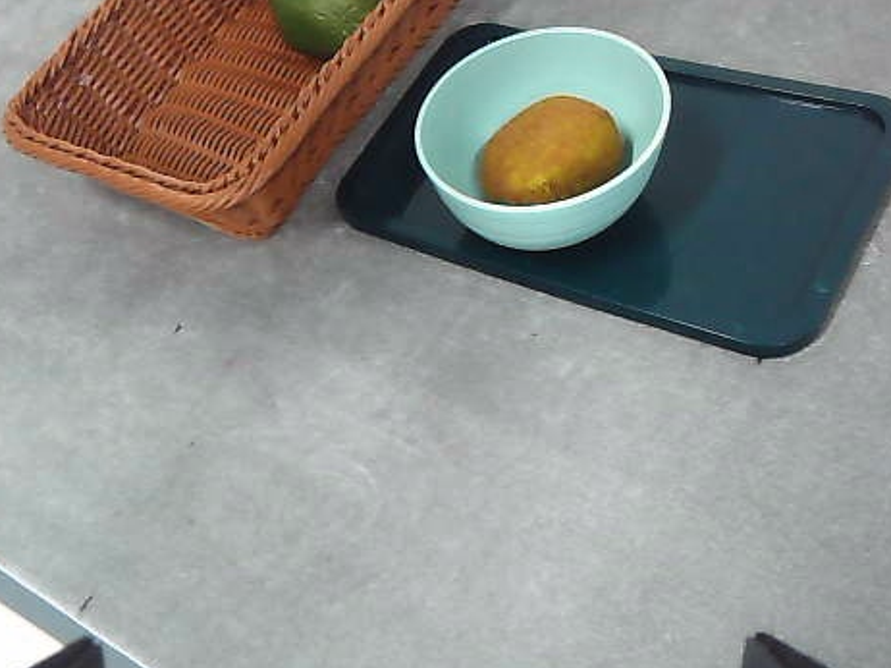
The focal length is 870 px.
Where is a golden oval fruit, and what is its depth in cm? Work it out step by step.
Pixel: (556, 149)
Edge pixels: (480, 183), (616, 122)
Size in pixels = √((616 - 480)² + (183 - 122)²) = 149 px
Physical size ≈ 6.9 cm
Depth = focal length · physical size / size in pixels = 870 · 6.9 / 149 = 40.3 cm
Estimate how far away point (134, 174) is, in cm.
46.0
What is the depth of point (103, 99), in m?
0.541
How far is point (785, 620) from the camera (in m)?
0.339
